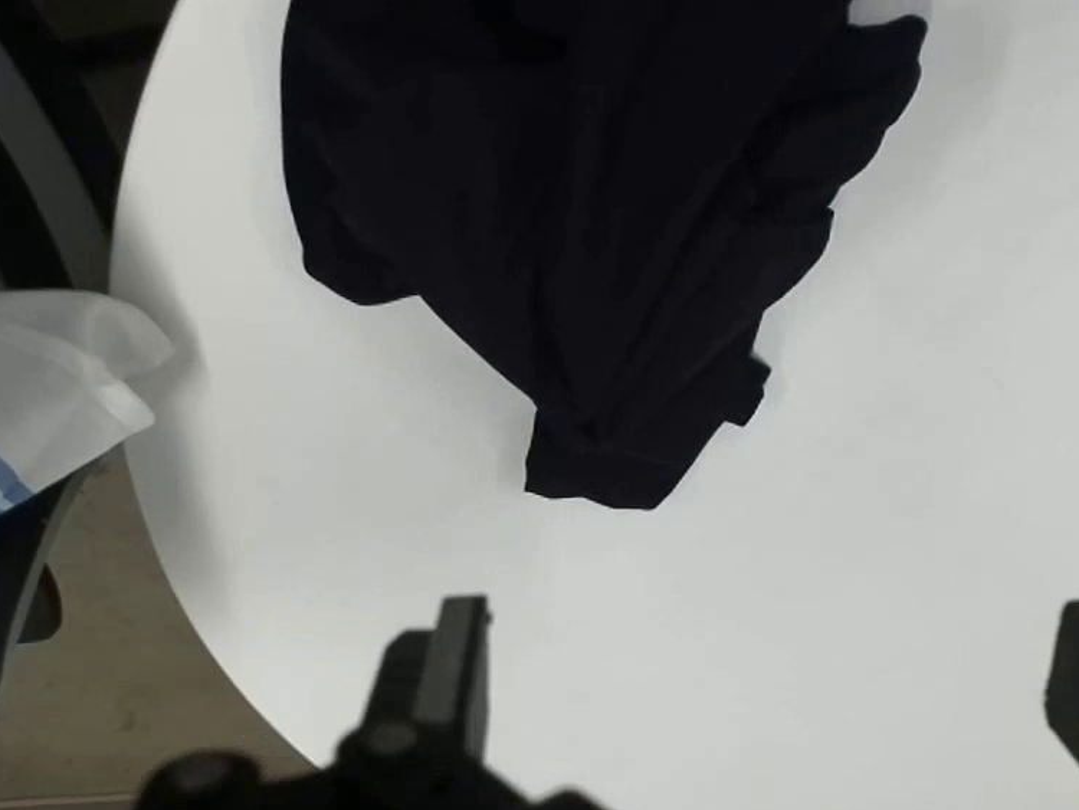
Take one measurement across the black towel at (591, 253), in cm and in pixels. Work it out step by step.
True span ~ 25.4 cm
Edges: (305, 253), (820, 253)
Span in pixels = 820 - 305 = 515 px
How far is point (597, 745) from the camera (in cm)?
76.9
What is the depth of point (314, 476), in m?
0.619
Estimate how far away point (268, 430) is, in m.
0.600
